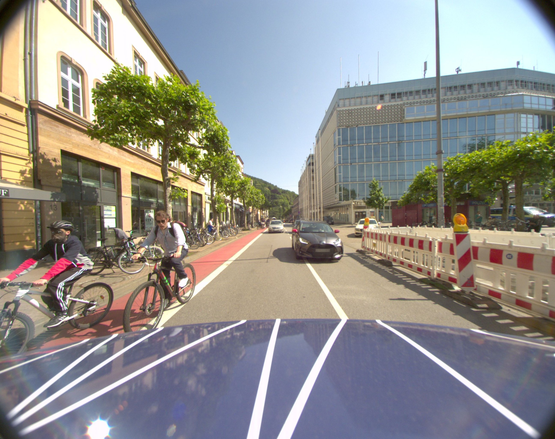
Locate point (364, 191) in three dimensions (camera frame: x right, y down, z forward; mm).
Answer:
(19327, -6642, 43563)

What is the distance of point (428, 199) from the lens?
18.0 m

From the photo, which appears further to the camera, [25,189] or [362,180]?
[362,180]

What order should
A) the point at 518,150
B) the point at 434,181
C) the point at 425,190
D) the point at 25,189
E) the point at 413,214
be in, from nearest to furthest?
the point at 25,189
the point at 518,150
the point at 434,181
the point at 425,190
the point at 413,214

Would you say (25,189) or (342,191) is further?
(342,191)

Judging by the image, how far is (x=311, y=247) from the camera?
749 cm

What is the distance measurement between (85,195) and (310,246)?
10.9m

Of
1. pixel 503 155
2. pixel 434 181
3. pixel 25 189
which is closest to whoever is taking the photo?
pixel 25 189

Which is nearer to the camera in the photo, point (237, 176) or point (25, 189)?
point (25, 189)

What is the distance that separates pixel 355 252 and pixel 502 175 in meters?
9.74

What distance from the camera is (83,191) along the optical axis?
30.4 ft

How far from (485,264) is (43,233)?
13.5 meters

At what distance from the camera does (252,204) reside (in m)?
33.9

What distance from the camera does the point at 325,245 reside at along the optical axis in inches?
291

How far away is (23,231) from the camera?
7.02m

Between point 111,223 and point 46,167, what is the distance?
3.88 meters

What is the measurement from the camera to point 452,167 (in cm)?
1264

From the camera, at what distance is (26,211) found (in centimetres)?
710

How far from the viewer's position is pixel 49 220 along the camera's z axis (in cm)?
769

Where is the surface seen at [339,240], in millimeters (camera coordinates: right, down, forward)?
(4727, 1469, 15084)

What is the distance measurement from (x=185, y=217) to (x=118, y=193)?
334 inches

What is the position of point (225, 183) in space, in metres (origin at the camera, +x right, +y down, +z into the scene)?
(-5.19, -3.71, 19.14)

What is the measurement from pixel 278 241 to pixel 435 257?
10.2 m
